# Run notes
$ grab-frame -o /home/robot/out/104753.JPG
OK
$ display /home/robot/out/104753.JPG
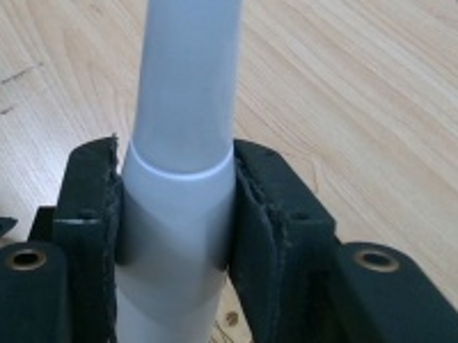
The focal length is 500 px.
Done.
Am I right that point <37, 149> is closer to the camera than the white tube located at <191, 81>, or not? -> No
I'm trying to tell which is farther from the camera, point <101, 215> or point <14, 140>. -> Of point <101, 215> and point <14, 140>, the one sitting further away is point <14, 140>.
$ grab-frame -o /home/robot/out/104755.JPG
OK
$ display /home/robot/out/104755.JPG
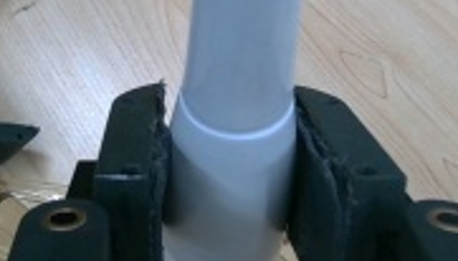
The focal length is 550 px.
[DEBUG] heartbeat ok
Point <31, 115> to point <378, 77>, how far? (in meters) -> Going straight from point <31, 115> to point <378, 77> covers 0.168 m.
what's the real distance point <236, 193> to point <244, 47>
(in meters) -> Measured point to point, point <236, 193> and point <244, 47> are 0.025 m apart.
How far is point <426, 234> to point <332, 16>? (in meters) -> The direct distance between point <426, 234> and point <332, 16> works out to 0.229 m.
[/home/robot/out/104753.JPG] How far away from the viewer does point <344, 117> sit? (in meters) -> Relative to the camera, point <344, 117> sits at a depth of 0.315 m.
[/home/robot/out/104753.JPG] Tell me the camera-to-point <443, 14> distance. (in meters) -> The depth of point <443, 14> is 0.365 m.
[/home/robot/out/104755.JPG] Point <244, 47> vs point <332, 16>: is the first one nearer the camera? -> Yes
